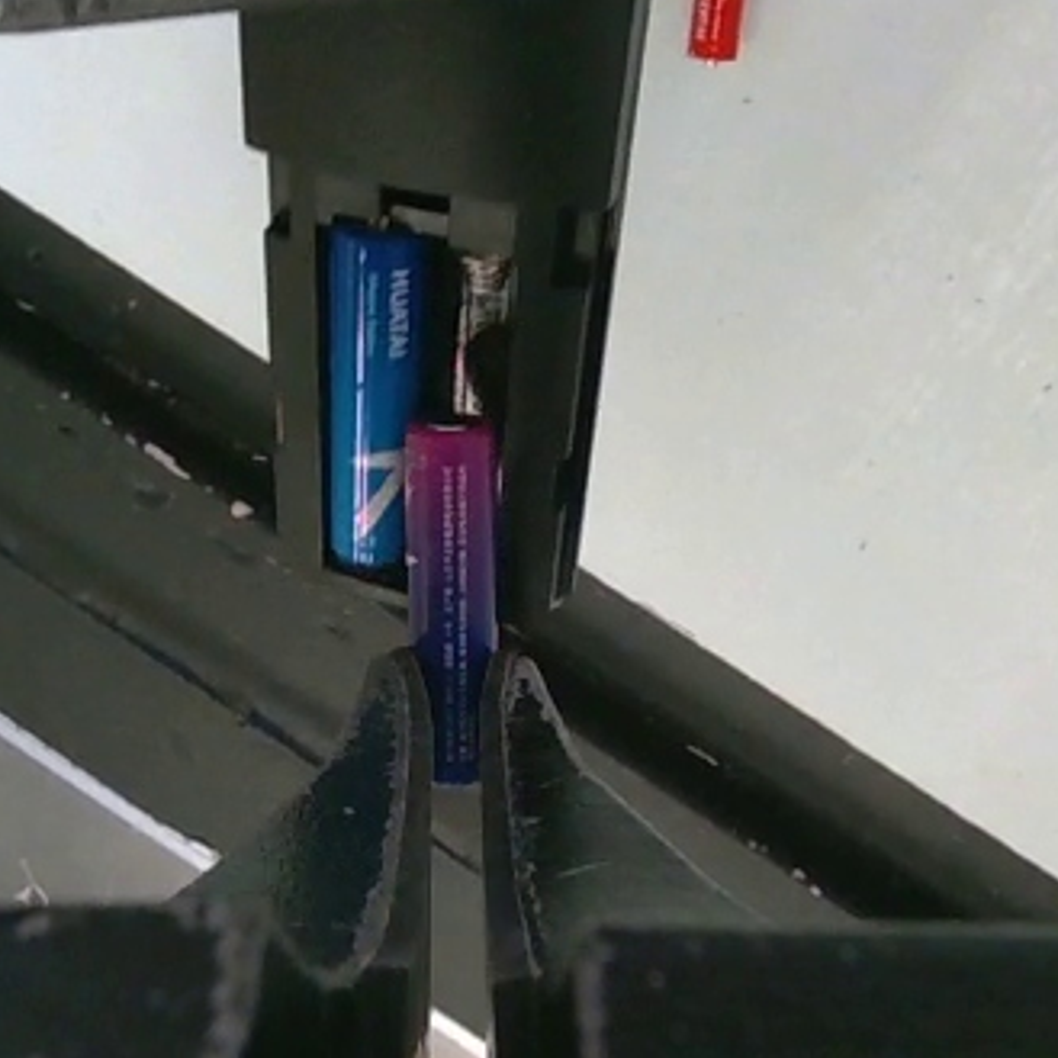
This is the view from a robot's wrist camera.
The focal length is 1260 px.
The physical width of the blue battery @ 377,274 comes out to 1.0 cm.
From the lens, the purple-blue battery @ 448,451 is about 13.3 cm away.
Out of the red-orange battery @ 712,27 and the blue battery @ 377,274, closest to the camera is the blue battery.
